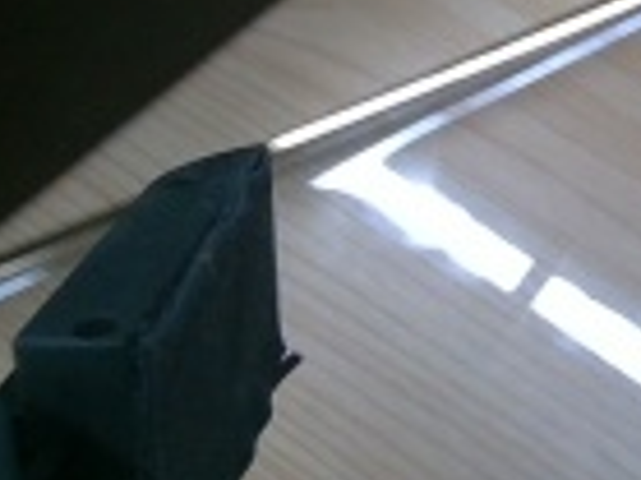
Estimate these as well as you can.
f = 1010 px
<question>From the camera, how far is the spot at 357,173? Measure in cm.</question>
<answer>19.9 cm</answer>
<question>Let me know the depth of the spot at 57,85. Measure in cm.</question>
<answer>18.9 cm</answer>
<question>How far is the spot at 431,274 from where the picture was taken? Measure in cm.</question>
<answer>18.7 cm</answer>
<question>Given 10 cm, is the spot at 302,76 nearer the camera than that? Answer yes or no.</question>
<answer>no</answer>
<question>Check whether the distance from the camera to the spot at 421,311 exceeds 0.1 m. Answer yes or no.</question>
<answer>yes</answer>
